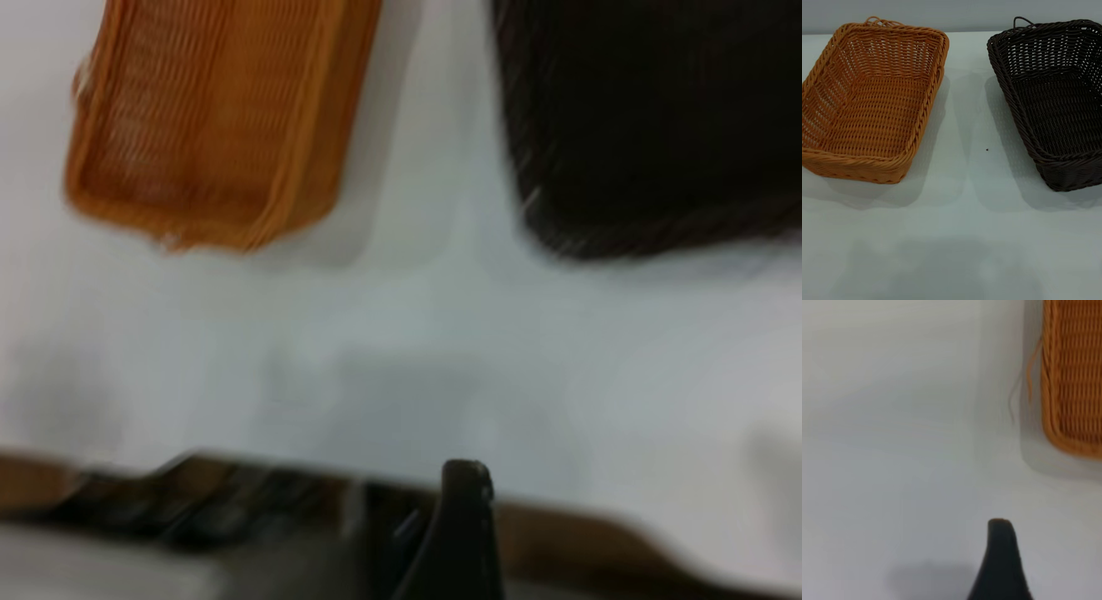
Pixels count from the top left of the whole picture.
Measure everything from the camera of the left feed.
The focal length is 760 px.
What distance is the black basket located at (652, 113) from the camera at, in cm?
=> roughly 42.2 cm
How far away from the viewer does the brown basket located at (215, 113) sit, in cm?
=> roughly 55.6 cm
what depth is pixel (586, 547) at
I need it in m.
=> roughly 0.418 m
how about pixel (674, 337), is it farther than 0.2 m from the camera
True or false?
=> true
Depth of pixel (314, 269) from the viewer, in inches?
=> roughly 20.8 in
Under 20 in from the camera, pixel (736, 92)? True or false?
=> true
